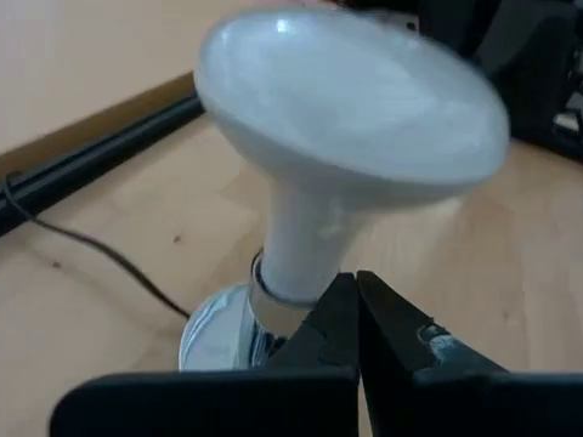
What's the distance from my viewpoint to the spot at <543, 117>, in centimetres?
18.0 centimetres
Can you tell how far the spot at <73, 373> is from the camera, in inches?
8.2 inches
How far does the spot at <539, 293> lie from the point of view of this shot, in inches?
12.0 inches
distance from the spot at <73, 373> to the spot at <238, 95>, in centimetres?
18.8 centimetres
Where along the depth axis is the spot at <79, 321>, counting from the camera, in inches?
9.1 inches
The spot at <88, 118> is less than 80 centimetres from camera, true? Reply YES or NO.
YES
